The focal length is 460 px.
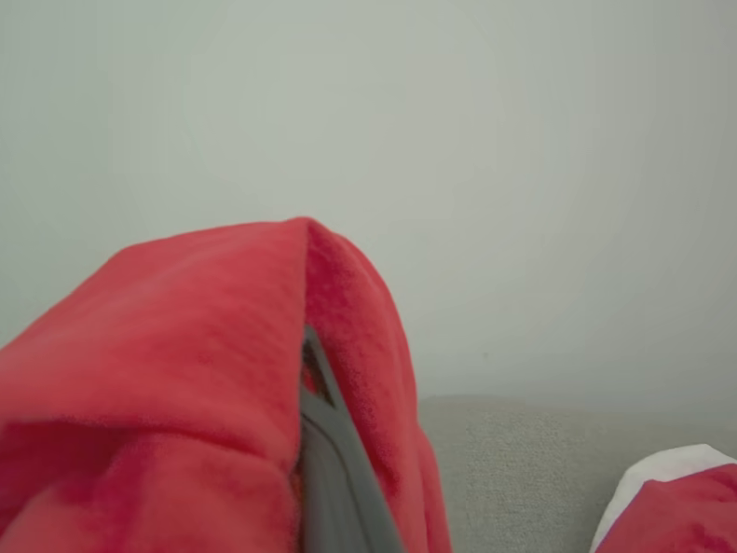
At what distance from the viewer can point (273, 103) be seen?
23.19 inches

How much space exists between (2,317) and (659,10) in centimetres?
105.0

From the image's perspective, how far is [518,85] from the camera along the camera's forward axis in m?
0.584

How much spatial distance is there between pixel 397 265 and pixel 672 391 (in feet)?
1.504

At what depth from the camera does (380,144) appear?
608 mm

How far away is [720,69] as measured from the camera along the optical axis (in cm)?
57.6

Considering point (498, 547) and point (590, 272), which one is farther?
point (590, 272)

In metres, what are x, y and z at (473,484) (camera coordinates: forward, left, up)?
(0.366, -0.082, -0.165)

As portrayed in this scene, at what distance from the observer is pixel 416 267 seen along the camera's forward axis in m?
0.670

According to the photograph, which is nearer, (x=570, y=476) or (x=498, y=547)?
(x=498, y=547)

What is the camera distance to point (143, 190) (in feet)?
2.062

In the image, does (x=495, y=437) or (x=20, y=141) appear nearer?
(x=495, y=437)

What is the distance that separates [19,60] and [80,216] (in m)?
0.227

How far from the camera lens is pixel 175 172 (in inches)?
24.37

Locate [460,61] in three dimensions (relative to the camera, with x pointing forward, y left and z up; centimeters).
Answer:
(57.4, -10.4, 25.3)

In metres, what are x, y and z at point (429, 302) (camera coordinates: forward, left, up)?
(0.692, -0.084, -0.039)

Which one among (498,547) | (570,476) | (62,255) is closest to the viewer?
(498,547)

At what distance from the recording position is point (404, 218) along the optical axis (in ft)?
2.115

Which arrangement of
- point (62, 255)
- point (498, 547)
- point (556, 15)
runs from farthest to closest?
point (62, 255)
point (556, 15)
point (498, 547)

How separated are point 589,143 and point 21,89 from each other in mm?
761

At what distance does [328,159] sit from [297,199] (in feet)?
0.222

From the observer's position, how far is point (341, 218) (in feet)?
2.111

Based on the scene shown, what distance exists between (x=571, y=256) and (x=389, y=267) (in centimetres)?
24.0
